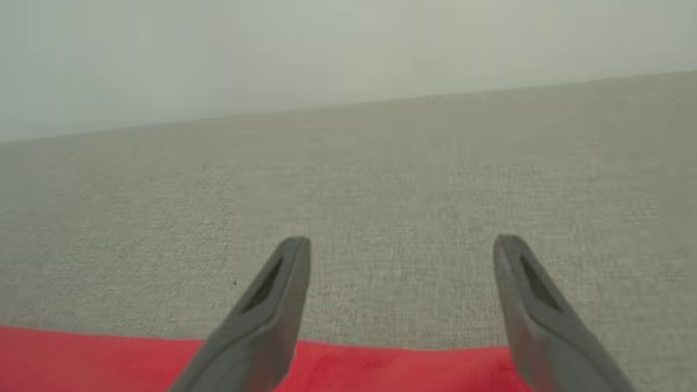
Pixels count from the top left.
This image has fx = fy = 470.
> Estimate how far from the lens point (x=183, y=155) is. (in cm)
approx. 38.2 centimeters
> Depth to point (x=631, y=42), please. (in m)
approx. 0.481 meters
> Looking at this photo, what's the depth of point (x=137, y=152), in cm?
approx. 40.6 centimeters
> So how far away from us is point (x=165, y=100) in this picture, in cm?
approx. 62.4 centimeters
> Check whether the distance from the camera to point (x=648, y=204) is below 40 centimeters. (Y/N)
Y
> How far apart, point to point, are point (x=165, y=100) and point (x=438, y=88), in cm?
approx. 34.6 centimeters
